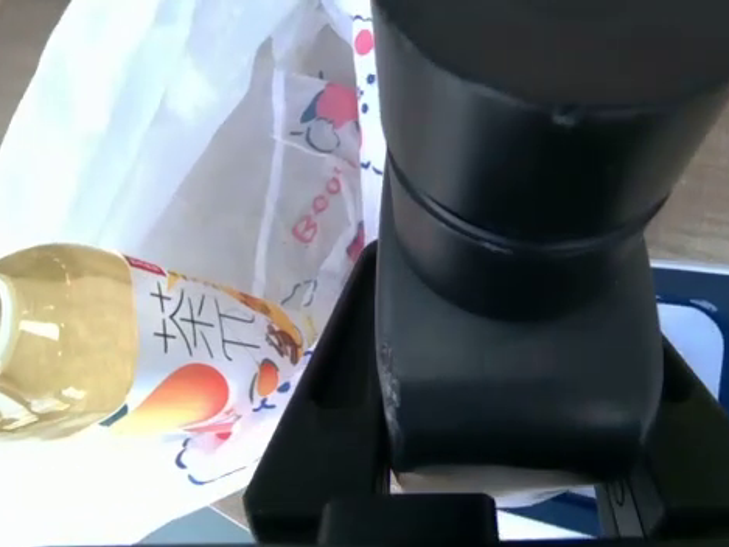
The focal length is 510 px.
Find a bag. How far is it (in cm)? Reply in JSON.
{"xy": [177, 160], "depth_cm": 29.3}
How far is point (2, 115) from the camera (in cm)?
49.5
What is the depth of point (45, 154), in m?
0.241
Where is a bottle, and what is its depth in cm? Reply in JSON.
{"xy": [92, 341], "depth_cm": 15.6}
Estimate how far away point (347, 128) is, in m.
0.314
